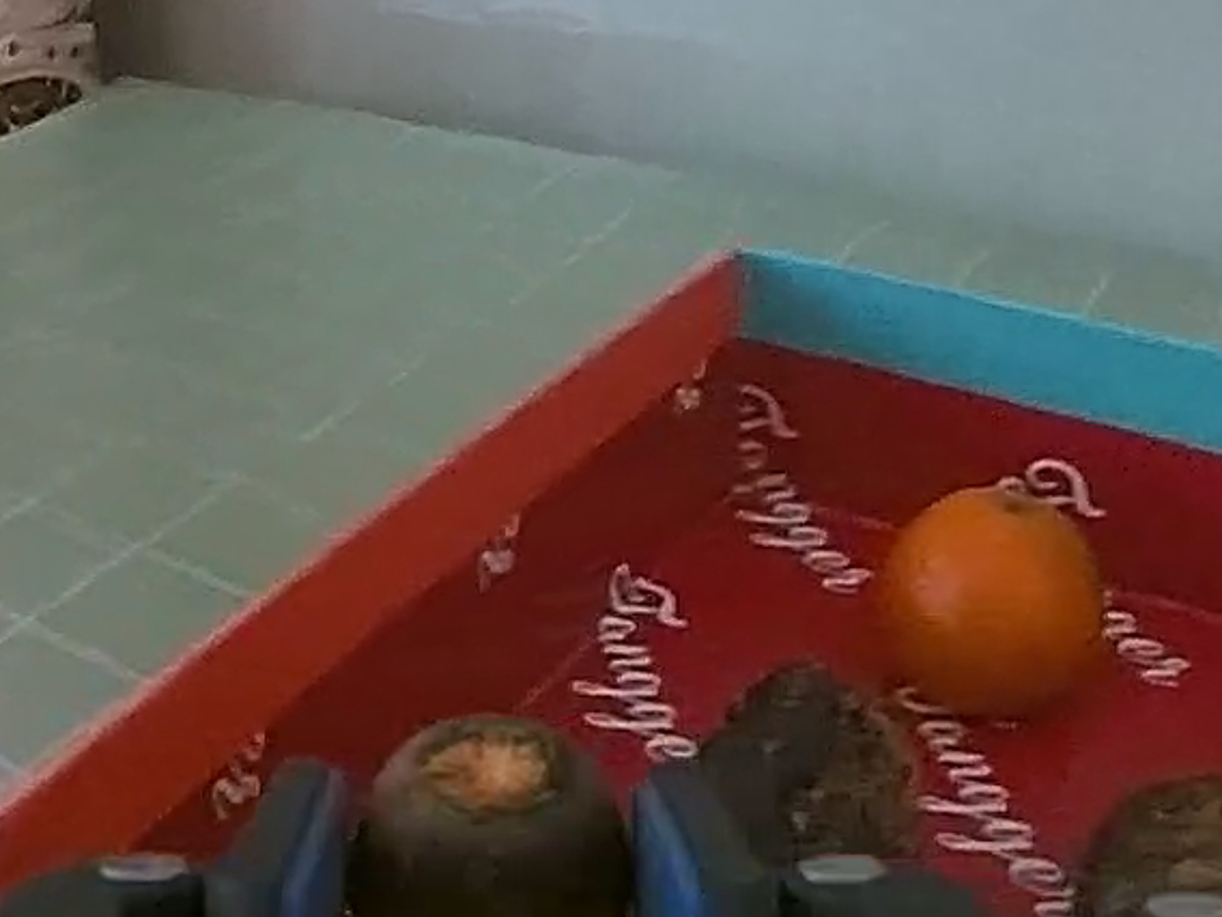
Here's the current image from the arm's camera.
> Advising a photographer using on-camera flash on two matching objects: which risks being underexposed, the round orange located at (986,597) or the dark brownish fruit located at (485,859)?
the round orange
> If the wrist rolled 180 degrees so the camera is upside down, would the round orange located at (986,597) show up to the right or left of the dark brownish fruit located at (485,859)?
left
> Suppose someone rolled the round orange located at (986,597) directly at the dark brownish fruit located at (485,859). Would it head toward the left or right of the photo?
left
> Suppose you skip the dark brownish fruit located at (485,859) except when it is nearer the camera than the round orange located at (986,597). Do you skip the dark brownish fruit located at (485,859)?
no
